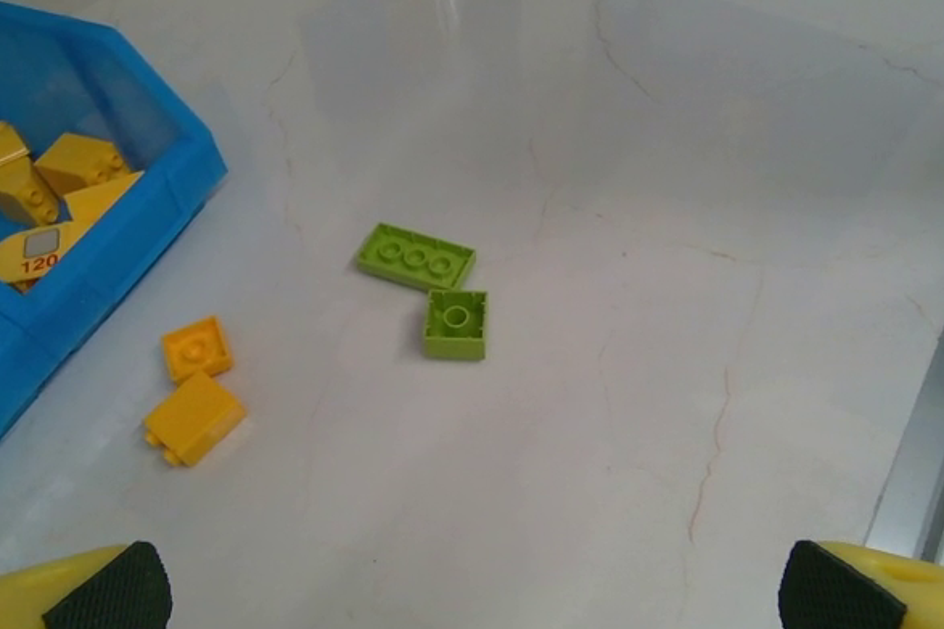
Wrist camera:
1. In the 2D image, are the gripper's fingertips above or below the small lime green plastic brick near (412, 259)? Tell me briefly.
In the 2D image, the gripper's fingertips are below the small lime green plastic brick near (412, 259).
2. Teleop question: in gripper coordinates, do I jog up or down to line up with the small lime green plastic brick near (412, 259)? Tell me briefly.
Shift down.
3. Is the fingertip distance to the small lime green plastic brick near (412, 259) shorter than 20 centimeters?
Nope
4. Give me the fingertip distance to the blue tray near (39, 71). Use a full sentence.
The gap between the jaw tips and the blue tray is about 42.7 centimeters.
